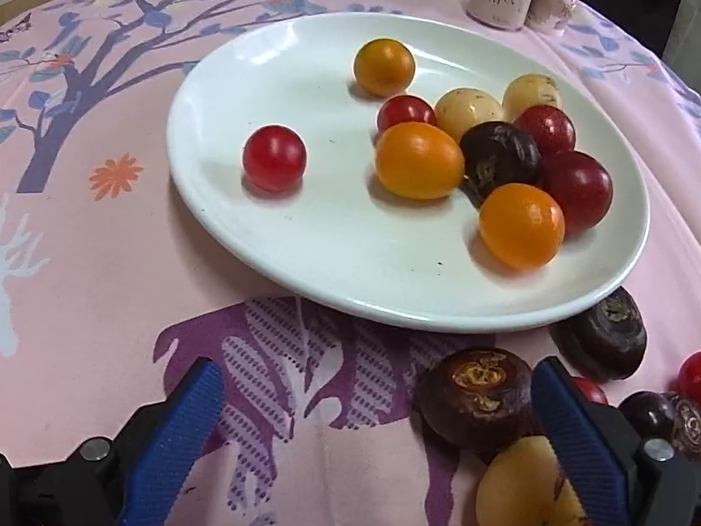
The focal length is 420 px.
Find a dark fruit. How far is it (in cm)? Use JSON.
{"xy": [476, 397], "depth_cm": 12.5}
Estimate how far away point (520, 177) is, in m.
0.18
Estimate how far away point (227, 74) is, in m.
0.22
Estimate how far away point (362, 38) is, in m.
0.28
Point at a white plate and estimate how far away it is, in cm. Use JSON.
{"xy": [353, 248], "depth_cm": 17.9}
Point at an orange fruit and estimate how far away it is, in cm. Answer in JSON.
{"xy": [521, 224], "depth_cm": 16.3}
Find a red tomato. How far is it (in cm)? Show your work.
Pixel: (273, 158)
Endpoints: (272, 192), (277, 126)
Size in pixels = √((277 − 272)² + (192 − 126)²) = 66 px
True size ≈ 2.9 cm
Distance from the camera = focal length × true size ÷ size in pixels = 420 × 2.9 ÷ 66 = 18.5 cm
